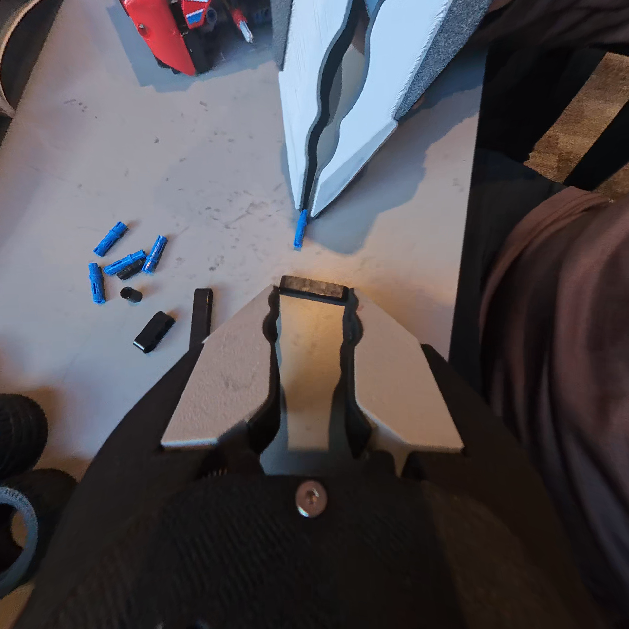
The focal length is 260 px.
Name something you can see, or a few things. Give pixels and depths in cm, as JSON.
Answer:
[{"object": "short black beam", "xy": [311, 288], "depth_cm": 14.9}, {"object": "black pin", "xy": [129, 272], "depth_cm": 15.3}, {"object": "small black bush", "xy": [131, 294], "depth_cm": 14.7}]

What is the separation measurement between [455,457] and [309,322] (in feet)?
0.334

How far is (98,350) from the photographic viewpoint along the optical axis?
147 mm

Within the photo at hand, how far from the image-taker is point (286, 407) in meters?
0.141

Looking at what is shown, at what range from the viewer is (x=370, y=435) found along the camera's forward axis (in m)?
0.070

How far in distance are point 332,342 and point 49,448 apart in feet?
0.511

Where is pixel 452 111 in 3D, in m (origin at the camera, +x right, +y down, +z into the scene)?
(0.097, -0.143, 0.186)

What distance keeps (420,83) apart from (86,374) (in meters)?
0.216

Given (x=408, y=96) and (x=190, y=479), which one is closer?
(x=190, y=479)

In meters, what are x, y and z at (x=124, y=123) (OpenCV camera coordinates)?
(-0.131, -0.132, 0.183)

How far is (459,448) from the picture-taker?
0.062m

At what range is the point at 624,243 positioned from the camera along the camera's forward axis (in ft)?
0.543

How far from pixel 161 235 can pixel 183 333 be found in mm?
63

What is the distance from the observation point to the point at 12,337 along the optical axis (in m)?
0.148

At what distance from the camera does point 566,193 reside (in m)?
0.261

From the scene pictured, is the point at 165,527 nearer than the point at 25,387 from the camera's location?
Yes

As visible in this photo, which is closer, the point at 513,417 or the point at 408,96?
the point at 408,96

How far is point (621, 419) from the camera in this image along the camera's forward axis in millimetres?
139
